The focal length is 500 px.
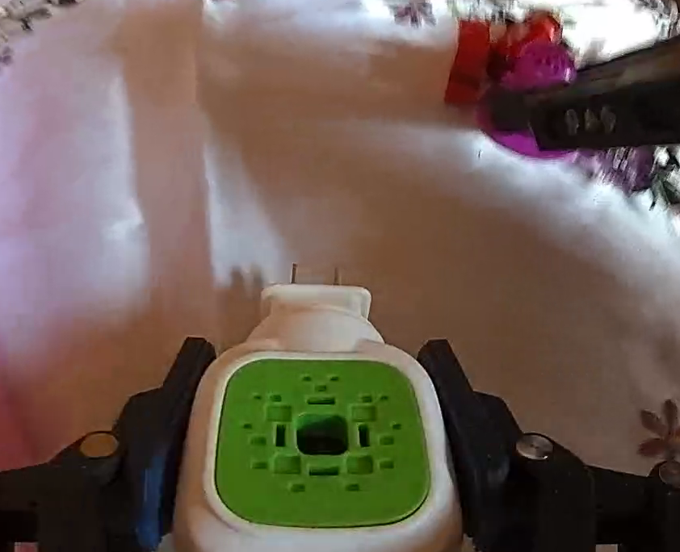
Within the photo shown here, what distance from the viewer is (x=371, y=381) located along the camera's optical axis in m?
0.090

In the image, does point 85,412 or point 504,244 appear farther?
point 504,244

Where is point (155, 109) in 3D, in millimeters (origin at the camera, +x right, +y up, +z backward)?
(-84, 74, -205)

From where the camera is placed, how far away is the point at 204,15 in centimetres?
25.4

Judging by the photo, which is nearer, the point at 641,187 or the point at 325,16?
the point at 641,187

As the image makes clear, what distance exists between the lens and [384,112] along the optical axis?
0.217 meters

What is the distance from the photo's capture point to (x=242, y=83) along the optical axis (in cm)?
22.0

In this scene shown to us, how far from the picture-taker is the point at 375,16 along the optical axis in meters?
0.266

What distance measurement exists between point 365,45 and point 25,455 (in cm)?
24.4

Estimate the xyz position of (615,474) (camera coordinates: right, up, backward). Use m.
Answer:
(0.050, -0.037, -0.075)

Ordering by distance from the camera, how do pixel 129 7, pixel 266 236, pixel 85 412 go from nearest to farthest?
1. pixel 85 412
2. pixel 266 236
3. pixel 129 7

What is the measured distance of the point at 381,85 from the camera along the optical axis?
0.751ft

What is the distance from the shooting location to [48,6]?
10.36 inches

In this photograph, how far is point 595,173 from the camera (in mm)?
204

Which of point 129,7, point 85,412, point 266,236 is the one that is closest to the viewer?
point 85,412

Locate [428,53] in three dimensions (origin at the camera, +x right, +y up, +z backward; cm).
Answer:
(4.9, 12.0, -24.8)

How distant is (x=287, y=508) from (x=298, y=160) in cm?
14.9

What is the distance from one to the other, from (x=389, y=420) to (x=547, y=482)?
0.097 ft

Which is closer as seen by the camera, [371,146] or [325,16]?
[371,146]

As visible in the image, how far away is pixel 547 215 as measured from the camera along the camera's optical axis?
0.616 feet

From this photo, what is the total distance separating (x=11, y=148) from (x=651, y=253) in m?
0.286

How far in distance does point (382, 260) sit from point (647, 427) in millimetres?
110

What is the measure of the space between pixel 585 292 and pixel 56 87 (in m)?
0.260
